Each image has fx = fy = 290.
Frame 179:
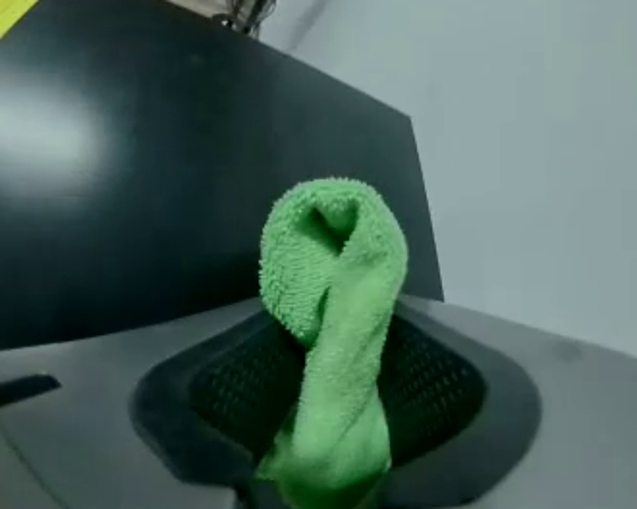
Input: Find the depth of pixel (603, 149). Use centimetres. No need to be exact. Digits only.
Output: 26
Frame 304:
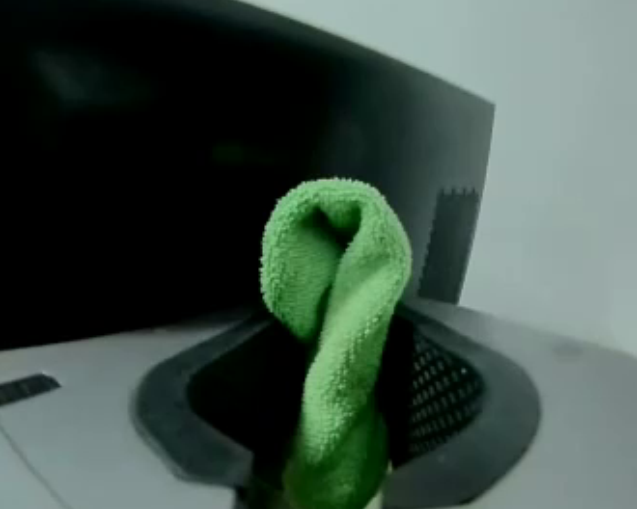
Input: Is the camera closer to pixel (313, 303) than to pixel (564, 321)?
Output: Yes.
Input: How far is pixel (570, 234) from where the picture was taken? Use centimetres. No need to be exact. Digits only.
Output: 36
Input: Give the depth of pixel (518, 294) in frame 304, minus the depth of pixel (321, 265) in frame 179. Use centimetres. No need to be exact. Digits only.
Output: 34
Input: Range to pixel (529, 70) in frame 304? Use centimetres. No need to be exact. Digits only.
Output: 34
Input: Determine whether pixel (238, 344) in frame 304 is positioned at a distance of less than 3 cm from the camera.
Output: No.
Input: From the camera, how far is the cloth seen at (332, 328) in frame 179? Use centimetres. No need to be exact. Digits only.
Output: 9
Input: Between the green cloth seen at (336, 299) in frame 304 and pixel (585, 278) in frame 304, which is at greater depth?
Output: pixel (585, 278) in frame 304
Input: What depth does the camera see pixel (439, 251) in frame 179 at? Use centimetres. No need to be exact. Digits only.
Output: 48
